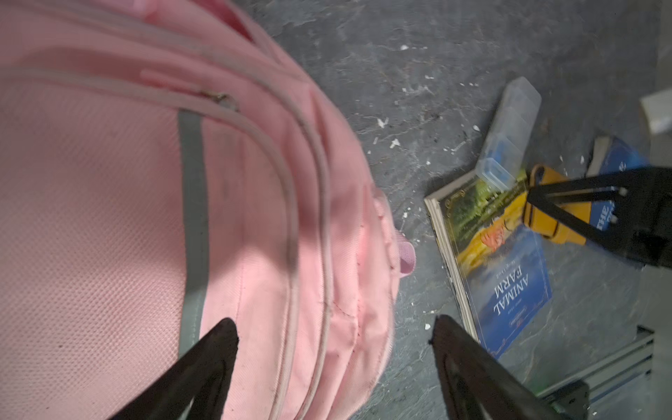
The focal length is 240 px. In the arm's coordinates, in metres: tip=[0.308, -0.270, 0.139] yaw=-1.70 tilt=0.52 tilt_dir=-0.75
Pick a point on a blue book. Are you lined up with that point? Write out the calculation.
Blue book: pixel (491, 250)
Where the gripper would land: (305, 282)
Offset right in the picture: about 0.241 m
Offset up in the picture: about -0.017 m, after correcting for the viewing angle (in raw pixels, the point is above the landing spot)
Picture right, in the arm's axes = (cos(yaw), sin(yaw)) = (cos(-1.70), sin(-1.70)) = (-0.129, -0.992)
Picture up, in the arm's axes = (-sin(yaw), cos(yaw)) = (0.992, -0.129)
Move = offset right * picture right + offset up * picture up = 0.241 * (-0.129, -0.992) + (-0.017) * (0.992, -0.129) = (-0.048, -0.237) m
New position = tip + move = (0.308, -0.270) + (-0.048, -0.237) = (0.260, -0.507) m
Distance to move = sqrt((-0.048)^2 + (-0.237)^2) = 0.242 m
Lined up (within 0.02 m)? 0.242 >= 0.02, so no
